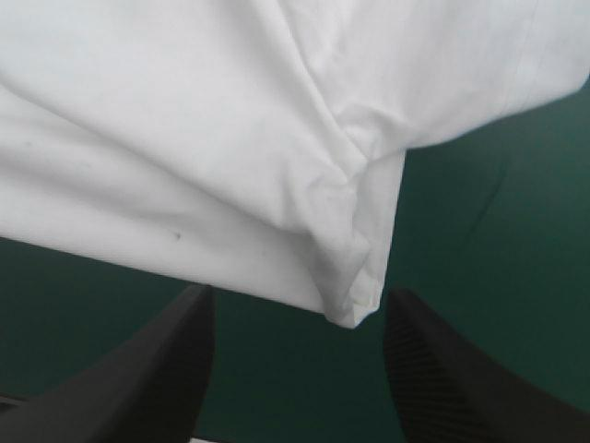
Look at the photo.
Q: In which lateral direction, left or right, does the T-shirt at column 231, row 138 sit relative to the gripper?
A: left
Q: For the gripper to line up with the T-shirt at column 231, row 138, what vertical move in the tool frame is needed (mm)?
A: 35 millimeters up
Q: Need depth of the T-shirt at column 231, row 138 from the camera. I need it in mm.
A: 170 millimeters
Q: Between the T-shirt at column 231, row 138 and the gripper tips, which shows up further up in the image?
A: the T-shirt at column 231, row 138
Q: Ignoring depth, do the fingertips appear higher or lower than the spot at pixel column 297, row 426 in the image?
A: higher
